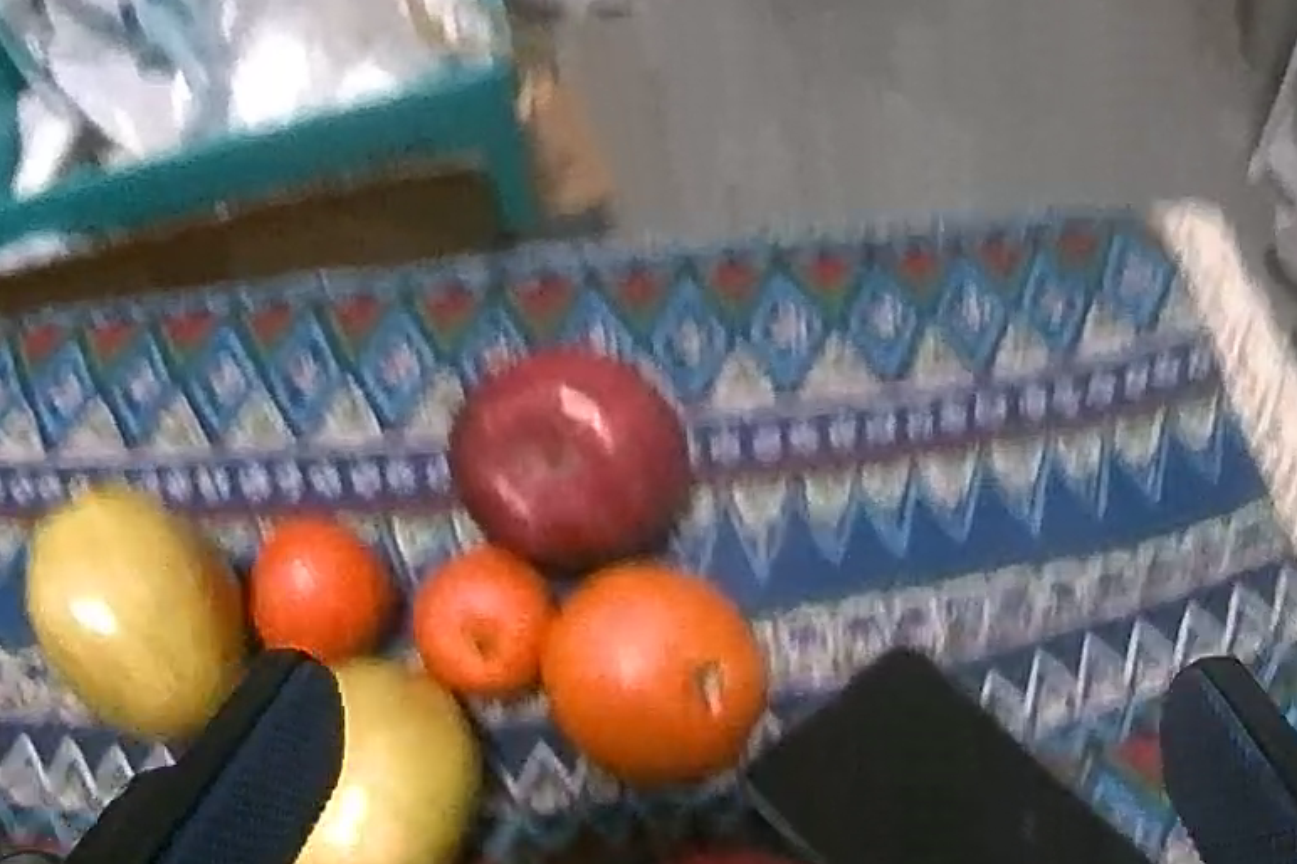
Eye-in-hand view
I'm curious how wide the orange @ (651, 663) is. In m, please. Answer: about 0.061m
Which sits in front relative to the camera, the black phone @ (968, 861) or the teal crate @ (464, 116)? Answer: the black phone
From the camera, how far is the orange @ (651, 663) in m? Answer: about 0.267m
